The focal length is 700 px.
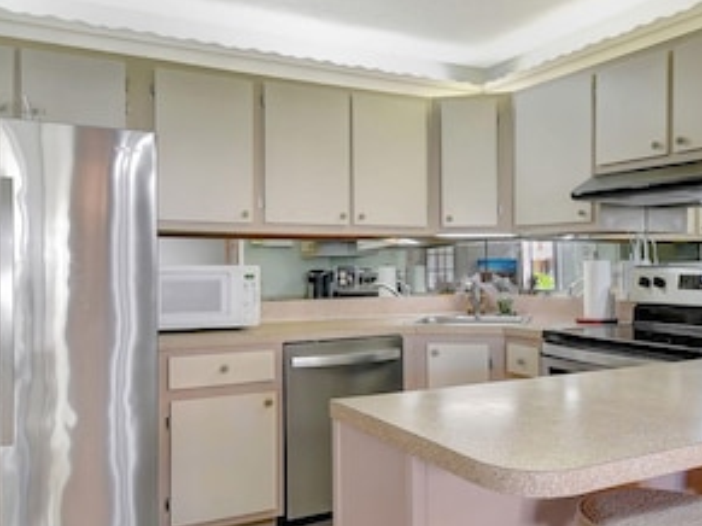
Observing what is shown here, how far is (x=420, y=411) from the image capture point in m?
1.30

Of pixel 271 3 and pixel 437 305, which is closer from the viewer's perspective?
pixel 271 3

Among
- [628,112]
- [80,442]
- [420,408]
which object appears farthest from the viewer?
[628,112]

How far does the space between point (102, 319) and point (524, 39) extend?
2716mm

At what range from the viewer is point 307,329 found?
10.8ft

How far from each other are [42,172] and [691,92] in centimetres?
244

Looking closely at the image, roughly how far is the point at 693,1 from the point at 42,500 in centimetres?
328

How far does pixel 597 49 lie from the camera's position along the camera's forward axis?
3.33 meters

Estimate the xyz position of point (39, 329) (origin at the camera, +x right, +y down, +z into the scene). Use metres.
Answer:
(-1.05, 0.22, 2.41)

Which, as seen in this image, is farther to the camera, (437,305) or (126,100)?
(437,305)

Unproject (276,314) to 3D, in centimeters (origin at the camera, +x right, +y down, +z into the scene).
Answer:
(-38, 27, 363)

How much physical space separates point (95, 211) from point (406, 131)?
172cm

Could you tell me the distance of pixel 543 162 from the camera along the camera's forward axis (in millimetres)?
3451

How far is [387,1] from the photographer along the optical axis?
130 inches

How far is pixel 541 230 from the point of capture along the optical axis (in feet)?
11.4

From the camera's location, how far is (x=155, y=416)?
2.64m

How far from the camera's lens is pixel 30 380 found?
2.40m

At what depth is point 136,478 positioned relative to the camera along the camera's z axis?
8.52ft

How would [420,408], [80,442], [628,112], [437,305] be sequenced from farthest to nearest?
[437,305] → [628,112] → [80,442] → [420,408]

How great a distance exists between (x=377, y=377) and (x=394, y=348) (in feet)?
0.52

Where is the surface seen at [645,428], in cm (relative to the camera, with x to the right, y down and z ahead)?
(51, 28, 118)

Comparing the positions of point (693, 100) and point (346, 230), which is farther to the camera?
point (346, 230)

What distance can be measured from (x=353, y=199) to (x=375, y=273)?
0.61 metres
